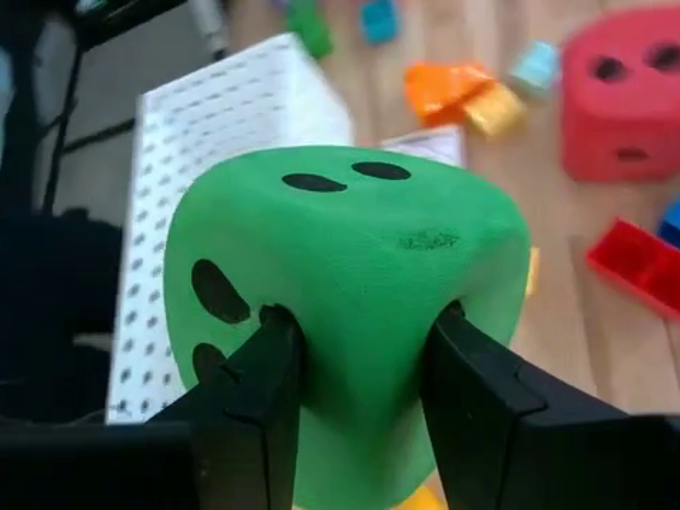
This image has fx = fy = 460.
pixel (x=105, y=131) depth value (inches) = 81.8
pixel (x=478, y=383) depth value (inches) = 2.7
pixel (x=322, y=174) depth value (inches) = 4.2
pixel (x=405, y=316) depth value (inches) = 3.2
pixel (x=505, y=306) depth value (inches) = 4.9
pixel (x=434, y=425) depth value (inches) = 3.5
